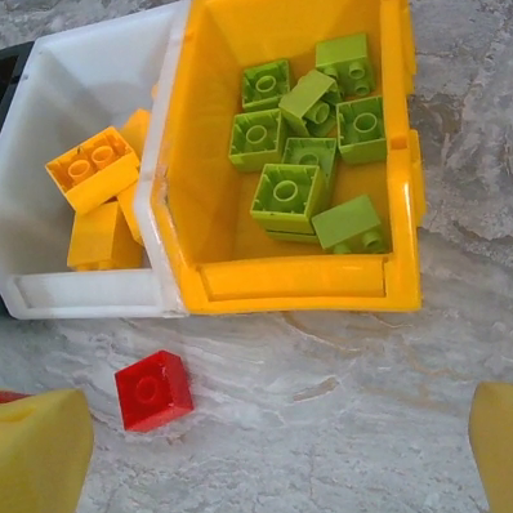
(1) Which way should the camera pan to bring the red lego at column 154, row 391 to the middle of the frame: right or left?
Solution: left
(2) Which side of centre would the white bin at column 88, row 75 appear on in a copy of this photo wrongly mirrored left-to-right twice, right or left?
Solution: left
